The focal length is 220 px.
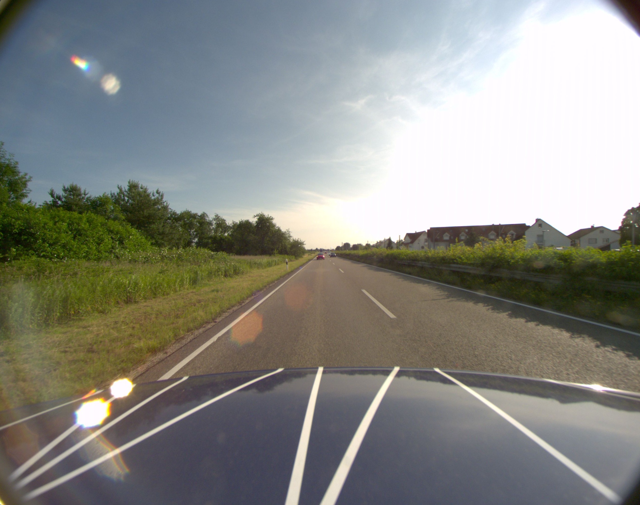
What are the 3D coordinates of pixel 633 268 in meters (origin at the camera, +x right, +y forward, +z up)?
(6.37, 4.59, -0.28)

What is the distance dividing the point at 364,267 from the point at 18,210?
24.3m

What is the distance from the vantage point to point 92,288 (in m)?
7.74

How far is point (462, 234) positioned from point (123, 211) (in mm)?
89813

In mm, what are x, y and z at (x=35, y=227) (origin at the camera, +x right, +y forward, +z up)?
(-16591, 13049, 1585)

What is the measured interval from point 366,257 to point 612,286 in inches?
1079

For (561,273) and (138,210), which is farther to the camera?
(138,210)

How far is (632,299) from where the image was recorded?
4.53 metres

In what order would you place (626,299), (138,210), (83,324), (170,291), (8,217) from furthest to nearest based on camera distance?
(138,210) → (8,217) → (170,291) → (83,324) → (626,299)

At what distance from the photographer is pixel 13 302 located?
19.3 feet

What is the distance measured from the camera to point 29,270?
8.48m

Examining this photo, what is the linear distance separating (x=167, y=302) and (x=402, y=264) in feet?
52.8

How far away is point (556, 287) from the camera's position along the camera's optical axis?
6.06m

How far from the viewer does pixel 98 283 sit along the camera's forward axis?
7.86 metres

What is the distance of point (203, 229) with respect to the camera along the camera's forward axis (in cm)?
5530

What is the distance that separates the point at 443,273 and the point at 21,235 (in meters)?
23.6

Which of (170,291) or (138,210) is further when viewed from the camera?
(138,210)

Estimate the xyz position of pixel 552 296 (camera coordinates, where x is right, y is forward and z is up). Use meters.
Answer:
(5.87, 5.70, -1.05)

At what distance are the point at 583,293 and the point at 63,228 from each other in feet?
83.2

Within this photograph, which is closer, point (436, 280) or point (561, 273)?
point (561, 273)

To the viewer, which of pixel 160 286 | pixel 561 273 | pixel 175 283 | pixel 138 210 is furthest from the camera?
pixel 138 210

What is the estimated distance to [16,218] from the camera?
12379 millimetres

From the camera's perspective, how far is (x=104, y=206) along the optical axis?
890 inches
